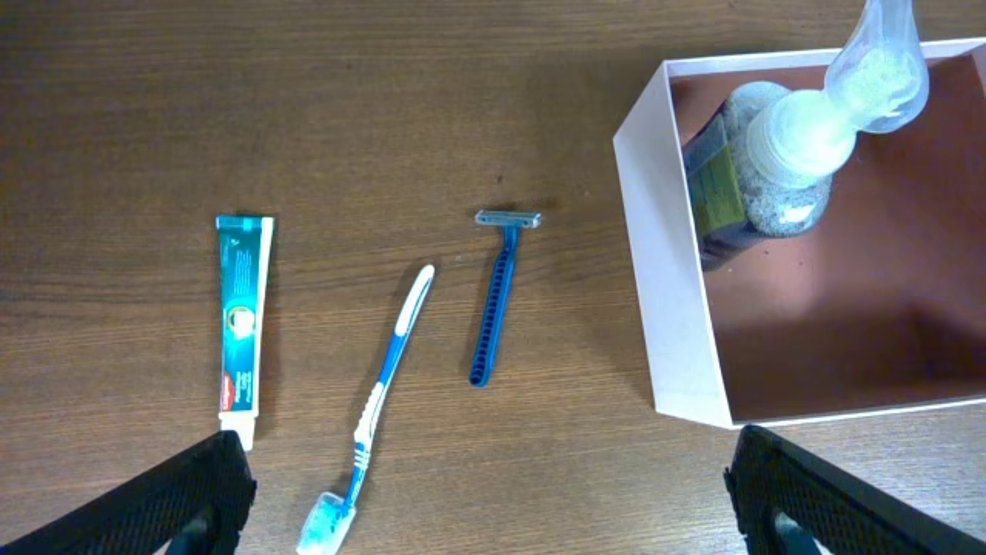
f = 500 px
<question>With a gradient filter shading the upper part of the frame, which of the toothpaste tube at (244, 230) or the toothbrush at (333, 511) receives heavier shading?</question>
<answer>the toothpaste tube</answer>
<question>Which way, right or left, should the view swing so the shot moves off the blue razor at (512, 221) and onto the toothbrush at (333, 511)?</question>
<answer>left</answer>
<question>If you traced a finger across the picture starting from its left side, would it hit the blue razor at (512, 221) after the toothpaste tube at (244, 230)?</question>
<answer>yes</answer>
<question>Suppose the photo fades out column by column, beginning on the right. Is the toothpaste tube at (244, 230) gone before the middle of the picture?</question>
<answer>no</answer>
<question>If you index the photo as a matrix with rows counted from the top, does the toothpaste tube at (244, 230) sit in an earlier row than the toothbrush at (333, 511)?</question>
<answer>yes</answer>
